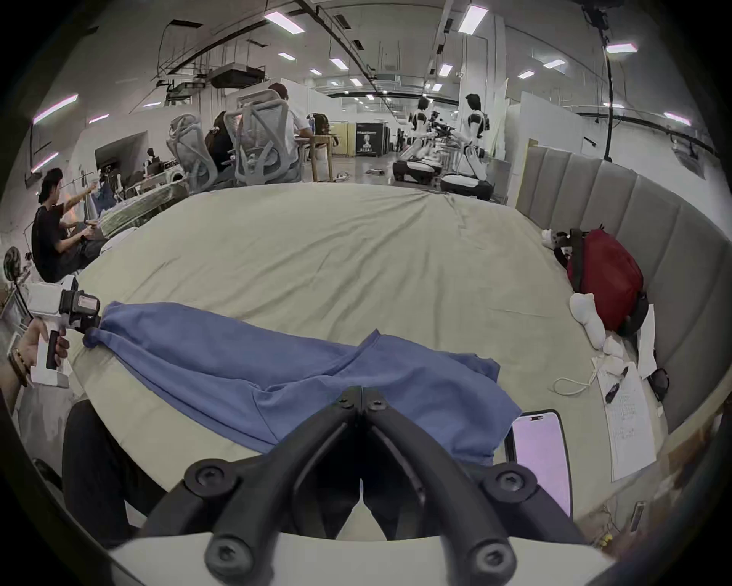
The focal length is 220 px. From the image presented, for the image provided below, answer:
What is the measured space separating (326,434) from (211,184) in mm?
2053

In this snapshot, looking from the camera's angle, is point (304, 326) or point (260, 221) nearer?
point (304, 326)

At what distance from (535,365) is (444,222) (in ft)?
1.548

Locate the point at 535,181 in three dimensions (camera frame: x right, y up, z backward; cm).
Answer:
(72.0, 47.7, -66.0)

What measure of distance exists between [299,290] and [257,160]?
1.421 m

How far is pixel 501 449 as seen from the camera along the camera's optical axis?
0.153 m

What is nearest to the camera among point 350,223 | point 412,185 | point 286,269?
point 286,269

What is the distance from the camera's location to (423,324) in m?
0.285

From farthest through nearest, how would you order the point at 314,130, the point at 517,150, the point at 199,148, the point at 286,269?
1. the point at 517,150
2. the point at 314,130
3. the point at 199,148
4. the point at 286,269

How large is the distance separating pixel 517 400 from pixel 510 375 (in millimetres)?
35

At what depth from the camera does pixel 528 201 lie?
730mm

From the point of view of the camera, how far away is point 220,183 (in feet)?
4.714

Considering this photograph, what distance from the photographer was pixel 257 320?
0.275m

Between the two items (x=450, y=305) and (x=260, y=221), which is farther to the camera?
(x=260, y=221)

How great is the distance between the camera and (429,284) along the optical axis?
0.355 metres

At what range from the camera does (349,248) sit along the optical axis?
43.4 centimetres

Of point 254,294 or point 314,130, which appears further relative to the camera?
point 314,130

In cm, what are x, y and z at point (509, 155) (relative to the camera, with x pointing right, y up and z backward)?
(199.1, 191.8, -219.0)

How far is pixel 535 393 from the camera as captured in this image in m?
0.195

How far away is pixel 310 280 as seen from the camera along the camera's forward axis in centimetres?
35.0

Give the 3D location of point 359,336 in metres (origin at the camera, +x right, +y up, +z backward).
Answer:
(-0.008, -0.054, -0.266)

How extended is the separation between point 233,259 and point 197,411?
333 mm

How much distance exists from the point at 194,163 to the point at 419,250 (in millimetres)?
1933
